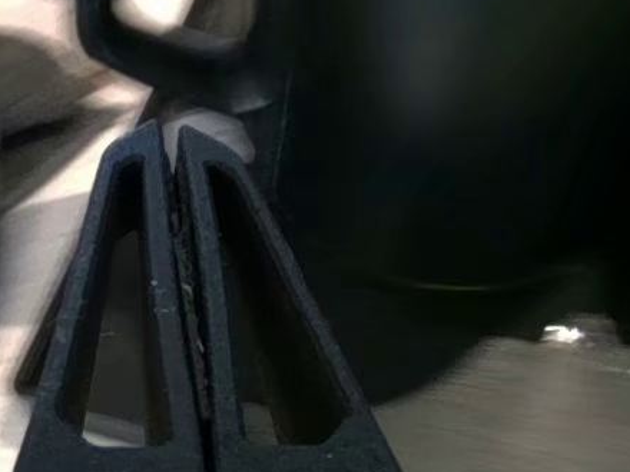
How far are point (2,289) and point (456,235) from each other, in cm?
Best guess: 14.8 cm.
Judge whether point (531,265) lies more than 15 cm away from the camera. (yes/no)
yes
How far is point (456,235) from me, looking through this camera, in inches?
About 11.5 in from the camera.
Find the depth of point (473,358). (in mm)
It's roughly 304 mm from the lens.
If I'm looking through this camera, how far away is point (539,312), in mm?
315 mm from the camera.
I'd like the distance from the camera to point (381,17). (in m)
The depth is 0.242 m.
